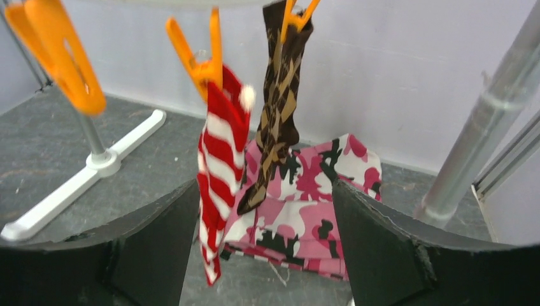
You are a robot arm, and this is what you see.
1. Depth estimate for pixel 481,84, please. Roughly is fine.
The camera is 20 inches from pixel 481,84.
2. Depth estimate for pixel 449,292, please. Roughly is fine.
The camera is 2 inches from pixel 449,292.
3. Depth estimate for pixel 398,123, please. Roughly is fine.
The camera is 23 inches from pixel 398,123.
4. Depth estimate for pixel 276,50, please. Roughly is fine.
The camera is 12 inches from pixel 276,50.
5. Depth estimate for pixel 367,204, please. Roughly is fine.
The camera is 4 inches from pixel 367,204.
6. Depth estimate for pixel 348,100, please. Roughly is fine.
The camera is 23 inches from pixel 348,100.
